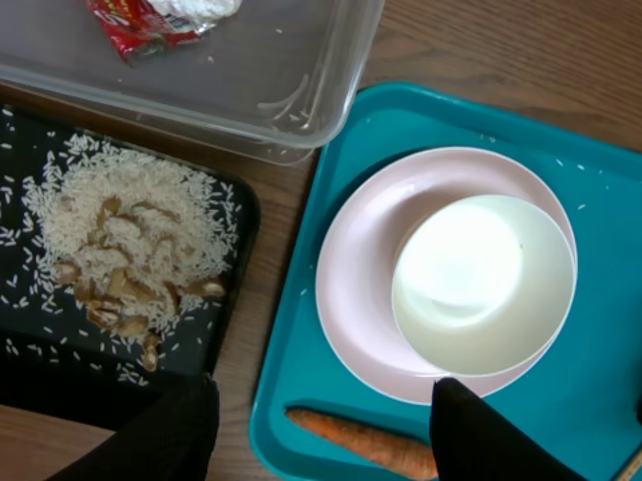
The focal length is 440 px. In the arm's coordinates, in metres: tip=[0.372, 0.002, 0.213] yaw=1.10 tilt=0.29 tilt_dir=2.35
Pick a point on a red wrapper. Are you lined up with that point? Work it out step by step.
Red wrapper: pixel (142, 32)
Where the gripper would land: (297, 236)
Offset right in the image ≈ -0.084 m
Offset up in the image ≈ 0.119 m
Image right, in the arm's axes = (cos(yaw), sin(yaw)) = (cos(1.10), sin(1.10)) = (0.454, 0.891)
Image up, in the arm's axes = (-sin(yaw), cos(yaw)) = (-0.891, 0.454)
Move = offset right * image right + offset up * image up = -0.084 * (0.454, 0.891) + 0.119 * (-0.891, 0.454) = (-0.144, -0.021) m
New position = tip + move = (0.372, 0.002) + (-0.144, -0.021) = (0.228, -0.019) m
Length of the move = sqrt((-0.144)^2 + (-0.021)^2) = 0.146 m
Lined up (within 0.02 m)? 0.146 >= 0.02, so no
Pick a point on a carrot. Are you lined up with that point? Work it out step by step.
Carrot: pixel (395, 452)
Where the gripper would land: (297, 236)
Offset right in the image ≈ 0.072 m
Offset up in the image ≈ -0.163 m
Image right, in the arm's axes = (cos(yaw), sin(yaw)) = (cos(1.10), sin(1.10)) = (0.454, 0.891)
Image up, in the arm's axes = (-sin(yaw), cos(yaw)) = (-0.891, 0.454)
Move = offset right * image right + offset up * image up = 0.072 * (0.454, 0.891) + (-0.163) * (-0.891, 0.454) = (0.178, -0.010) m
New position = tip + move = (0.372, 0.002) + (0.178, -0.010) = (0.550, -0.008) m
Length of the move = sqrt(0.178^2 + (-0.010)^2) = 0.178 m
Lined up (within 0.02 m)? 0.178 >= 0.02, so no
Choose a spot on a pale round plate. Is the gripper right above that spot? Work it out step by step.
Pale round plate: pixel (439, 175)
Where the gripper would land: (297, 236)
Offset right in the image ≈ 0.096 m
Offset up in the image ≈ 0.042 m
Image right, in the arm's axes = (cos(yaw), sin(yaw)) = (cos(1.10), sin(1.10)) = (0.454, 0.891)
Image up, in the arm's axes = (-sin(yaw), cos(yaw)) = (-0.891, 0.454)
Move = offset right * image right + offset up * image up = 0.096 * (0.454, 0.891) + 0.042 * (-0.891, 0.454) = (0.006, 0.105) m
New position = tip + move = (0.372, 0.002) + (0.006, 0.105) = (0.378, 0.107) m
Length of the move = sqrt(0.006^2 + 0.105^2) = 0.105 m
Lined up (within 0.02 m)? 0.105 >= 0.02, so no
